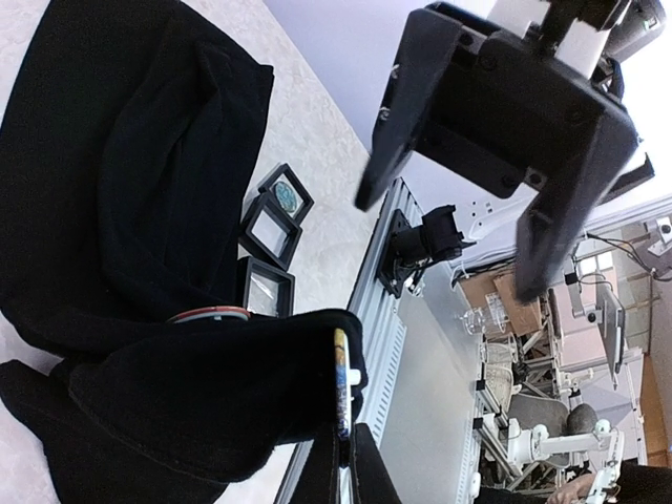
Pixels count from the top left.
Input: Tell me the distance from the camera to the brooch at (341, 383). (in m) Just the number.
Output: 0.088
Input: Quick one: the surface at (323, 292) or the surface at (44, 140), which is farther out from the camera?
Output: surface at (323, 292)
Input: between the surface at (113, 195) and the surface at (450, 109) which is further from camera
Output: surface at (113, 195)
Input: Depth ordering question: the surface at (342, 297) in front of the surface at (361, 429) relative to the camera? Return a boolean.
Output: False
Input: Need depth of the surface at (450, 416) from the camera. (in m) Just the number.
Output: 0.687
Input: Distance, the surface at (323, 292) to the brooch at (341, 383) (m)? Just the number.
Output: 0.391
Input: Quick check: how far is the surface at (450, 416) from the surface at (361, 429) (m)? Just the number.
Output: 0.711
